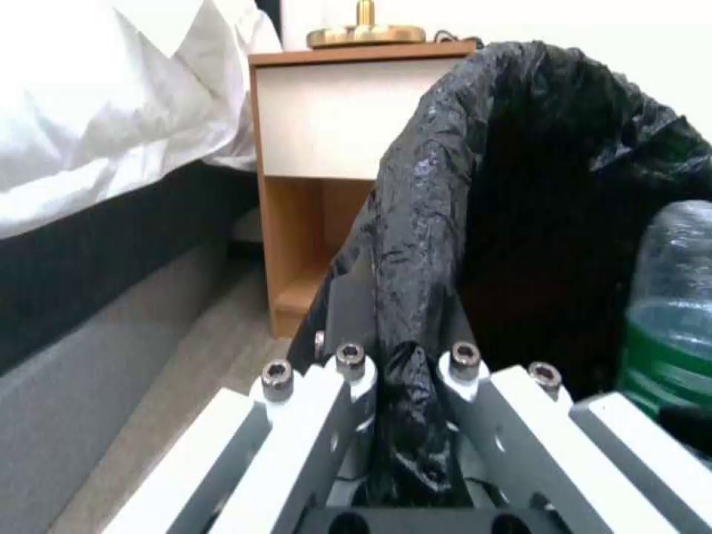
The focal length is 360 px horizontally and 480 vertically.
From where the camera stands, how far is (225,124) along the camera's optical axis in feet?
1.86

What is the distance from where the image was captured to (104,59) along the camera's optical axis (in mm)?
393

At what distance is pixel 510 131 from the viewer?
0.16 m

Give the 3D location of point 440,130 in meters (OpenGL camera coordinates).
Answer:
(0.028, 0.035, -0.121)

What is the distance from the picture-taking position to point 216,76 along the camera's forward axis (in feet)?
1.71

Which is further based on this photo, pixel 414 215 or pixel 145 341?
pixel 145 341

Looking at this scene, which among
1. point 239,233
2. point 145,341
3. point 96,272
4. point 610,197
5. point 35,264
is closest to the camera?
point 610,197

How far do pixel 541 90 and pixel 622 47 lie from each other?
788 millimetres

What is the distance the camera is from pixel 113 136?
415 mm

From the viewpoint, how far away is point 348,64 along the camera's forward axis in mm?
586

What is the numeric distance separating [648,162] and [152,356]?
0.71 meters

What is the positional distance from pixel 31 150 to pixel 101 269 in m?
0.17

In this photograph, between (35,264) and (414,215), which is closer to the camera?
(414,215)

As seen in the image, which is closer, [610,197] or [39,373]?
[610,197]

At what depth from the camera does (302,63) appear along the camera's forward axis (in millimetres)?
605

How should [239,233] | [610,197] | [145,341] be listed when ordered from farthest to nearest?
[239,233] → [145,341] → [610,197]

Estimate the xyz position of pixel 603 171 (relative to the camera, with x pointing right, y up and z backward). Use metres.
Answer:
(0.127, 0.038, -0.185)

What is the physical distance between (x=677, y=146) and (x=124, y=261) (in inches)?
23.42

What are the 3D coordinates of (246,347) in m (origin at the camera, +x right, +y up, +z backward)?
(-0.234, -0.124, -0.756)

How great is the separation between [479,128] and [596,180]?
95 millimetres

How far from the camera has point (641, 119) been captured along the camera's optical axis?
175mm

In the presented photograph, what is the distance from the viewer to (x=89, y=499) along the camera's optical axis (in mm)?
487

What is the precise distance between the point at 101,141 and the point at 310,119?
31.9 centimetres
